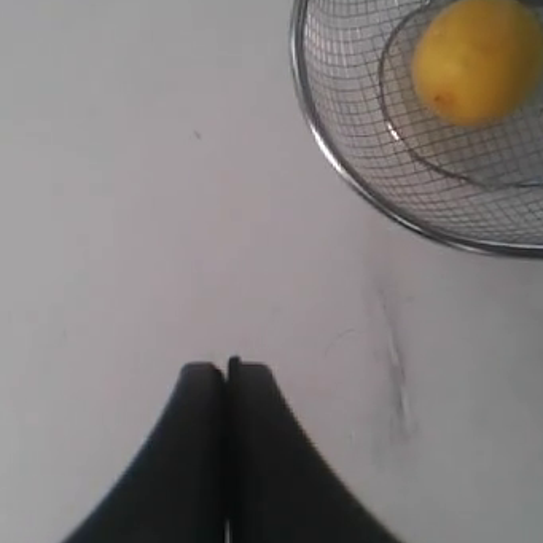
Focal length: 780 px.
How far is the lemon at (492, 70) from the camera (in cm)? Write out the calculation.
True span ≈ 5.7 cm
Edges: (437, 16), (523, 101)
Span in the image = sqrt((523 - 437)^2 + (101 - 16)^2) = 121 px
Depth = focal length * true span / span in the image = 780 * 5.7 / 121 = 36.7 cm
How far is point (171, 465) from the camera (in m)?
0.086
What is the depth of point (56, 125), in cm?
42.5
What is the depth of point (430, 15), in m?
0.427
